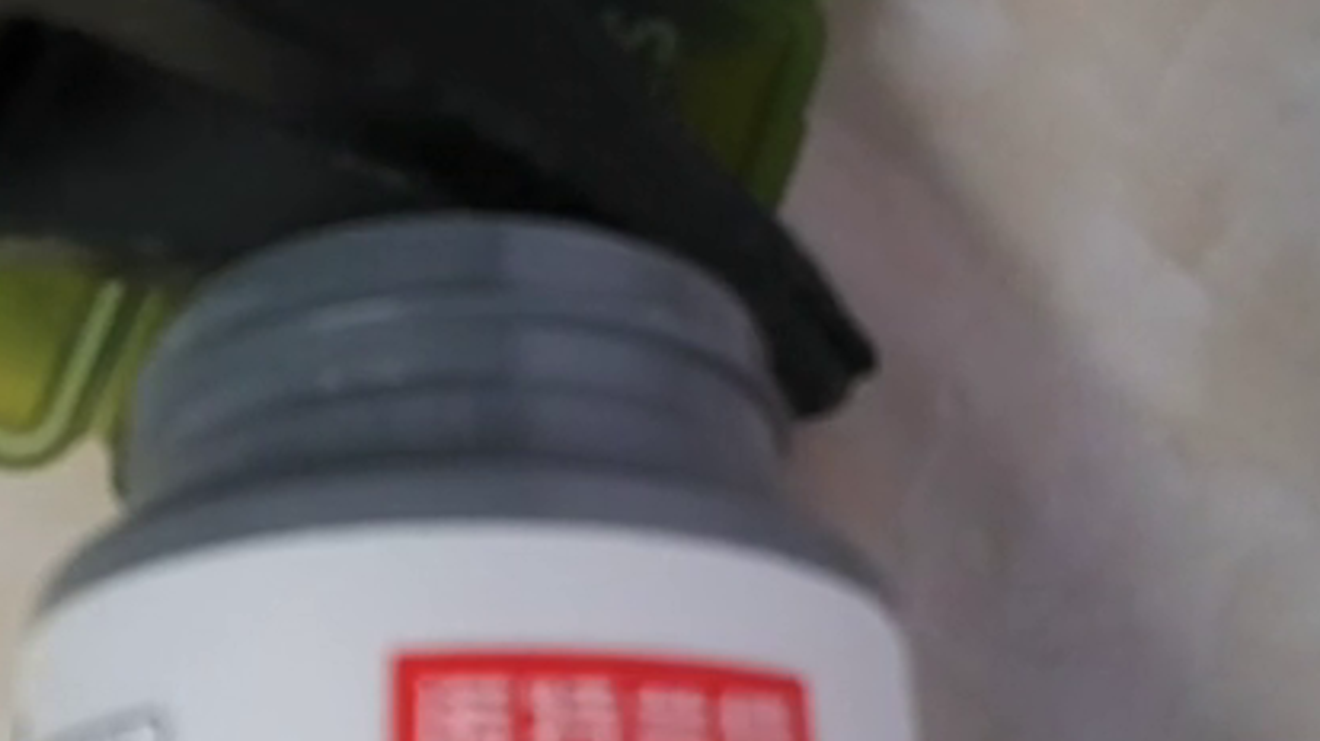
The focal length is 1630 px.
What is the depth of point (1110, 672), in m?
0.139
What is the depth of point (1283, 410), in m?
0.144
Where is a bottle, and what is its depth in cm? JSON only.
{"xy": [458, 704], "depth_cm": 6.7}
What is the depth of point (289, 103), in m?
0.085
